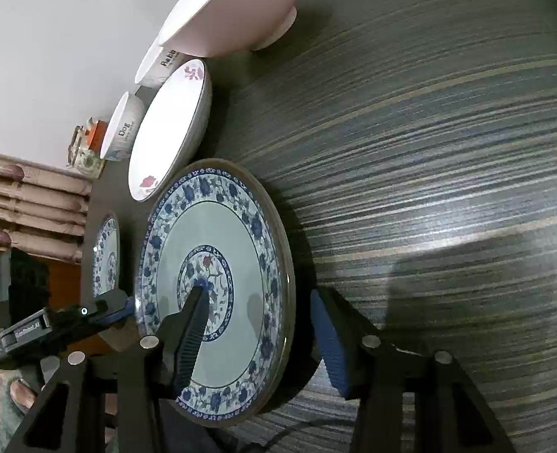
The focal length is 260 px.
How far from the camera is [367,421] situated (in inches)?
1.74

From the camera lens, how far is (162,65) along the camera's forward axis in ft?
0.79

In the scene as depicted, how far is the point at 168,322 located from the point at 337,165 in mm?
111

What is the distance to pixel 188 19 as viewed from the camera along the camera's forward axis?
123mm

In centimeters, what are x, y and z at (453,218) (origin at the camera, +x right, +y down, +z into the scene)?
(7.6, -0.3, 9.2)

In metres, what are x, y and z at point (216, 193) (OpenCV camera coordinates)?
(-0.043, -0.024, 0.177)

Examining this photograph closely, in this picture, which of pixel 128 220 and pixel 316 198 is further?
pixel 128 220

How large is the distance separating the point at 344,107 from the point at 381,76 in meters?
0.03

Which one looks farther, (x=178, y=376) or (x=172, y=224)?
(x=172, y=224)

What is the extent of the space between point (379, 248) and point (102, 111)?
78.2 cm

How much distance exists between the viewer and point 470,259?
0.08 meters

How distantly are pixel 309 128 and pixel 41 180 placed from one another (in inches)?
48.14

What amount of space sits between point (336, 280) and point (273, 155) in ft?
0.29

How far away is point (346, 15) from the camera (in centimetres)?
13.9

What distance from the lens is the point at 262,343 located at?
130 millimetres

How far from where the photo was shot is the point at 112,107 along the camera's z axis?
1.801 feet

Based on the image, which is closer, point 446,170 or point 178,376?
point 178,376

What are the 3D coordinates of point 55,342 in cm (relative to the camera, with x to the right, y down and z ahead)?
(-22.0, 11.9, 16.3)

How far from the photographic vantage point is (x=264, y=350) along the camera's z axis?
0.13m

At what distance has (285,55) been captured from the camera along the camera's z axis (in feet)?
0.56

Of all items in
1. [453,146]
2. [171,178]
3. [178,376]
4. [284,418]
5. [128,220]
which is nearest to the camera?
[178,376]

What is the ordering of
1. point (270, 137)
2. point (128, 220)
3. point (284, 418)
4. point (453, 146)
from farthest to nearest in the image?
point (128, 220) → point (270, 137) → point (284, 418) → point (453, 146)

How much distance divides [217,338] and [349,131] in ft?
0.51
